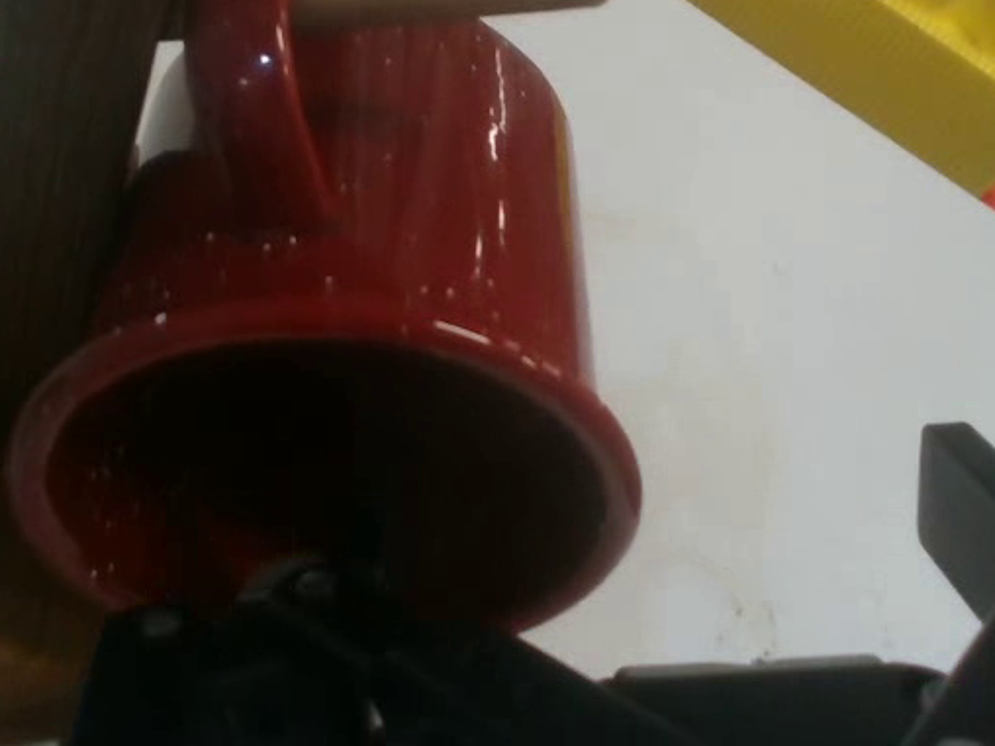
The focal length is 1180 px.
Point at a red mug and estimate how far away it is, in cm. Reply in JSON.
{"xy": [333, 363], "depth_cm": 24.3}
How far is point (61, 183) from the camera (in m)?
0.18
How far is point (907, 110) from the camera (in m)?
0.72
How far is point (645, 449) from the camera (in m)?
0.33
